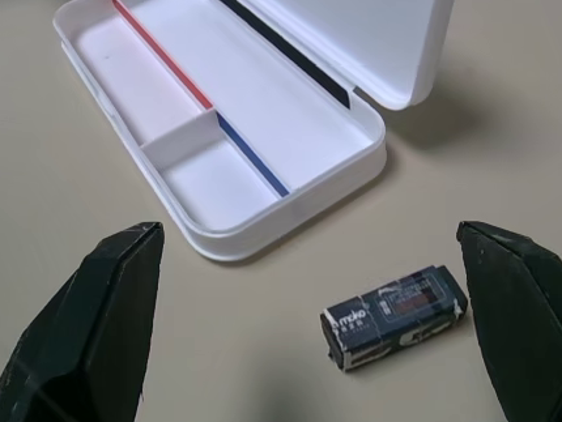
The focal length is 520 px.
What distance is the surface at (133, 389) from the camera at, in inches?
roughly 3.8 inches
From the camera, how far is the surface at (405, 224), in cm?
roughly 18.6 centimeters
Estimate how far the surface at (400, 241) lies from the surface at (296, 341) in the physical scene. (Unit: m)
roughly 0.051 meters
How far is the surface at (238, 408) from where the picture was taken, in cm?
roughly 15.5 centimeters
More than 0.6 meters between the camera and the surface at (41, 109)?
no
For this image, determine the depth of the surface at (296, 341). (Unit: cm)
roughly 16.6 centimeters
